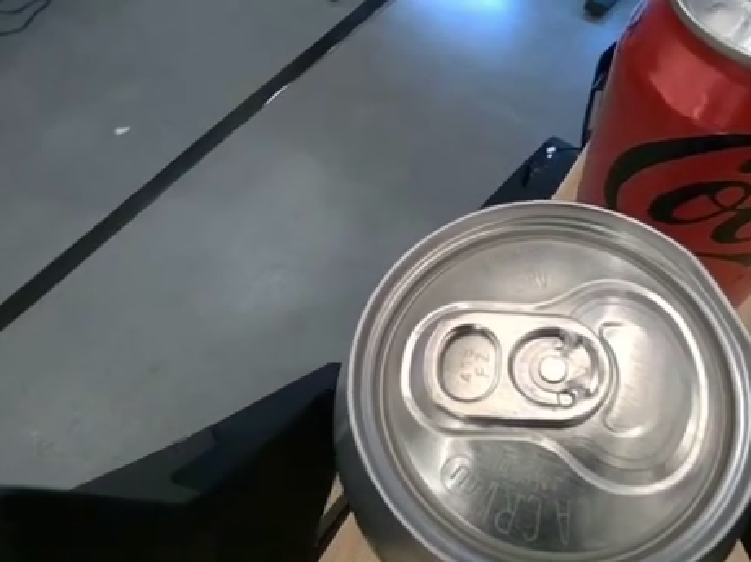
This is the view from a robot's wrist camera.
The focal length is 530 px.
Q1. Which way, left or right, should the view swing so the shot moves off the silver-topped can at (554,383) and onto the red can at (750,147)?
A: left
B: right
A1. B: right

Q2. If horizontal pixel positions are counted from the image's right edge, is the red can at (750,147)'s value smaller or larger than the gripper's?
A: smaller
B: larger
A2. A: smaller

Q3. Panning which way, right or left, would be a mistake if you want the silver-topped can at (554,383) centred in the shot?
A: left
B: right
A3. A: left

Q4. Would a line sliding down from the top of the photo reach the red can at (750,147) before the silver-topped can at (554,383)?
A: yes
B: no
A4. A: yes

